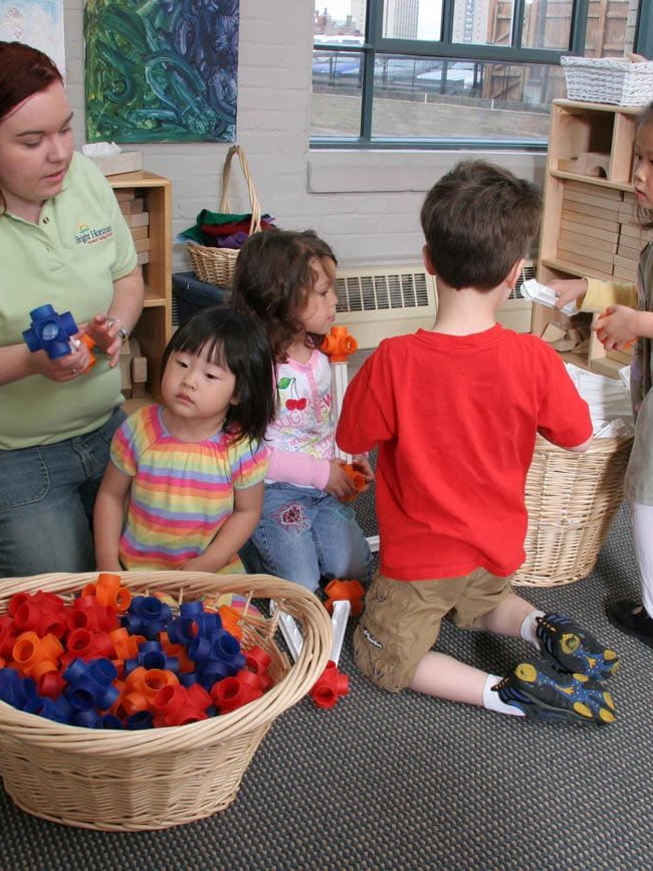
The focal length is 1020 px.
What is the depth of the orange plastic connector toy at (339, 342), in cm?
224.0
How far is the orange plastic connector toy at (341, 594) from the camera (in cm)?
219.7
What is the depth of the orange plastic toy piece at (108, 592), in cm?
169.9
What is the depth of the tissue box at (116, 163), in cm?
291.6
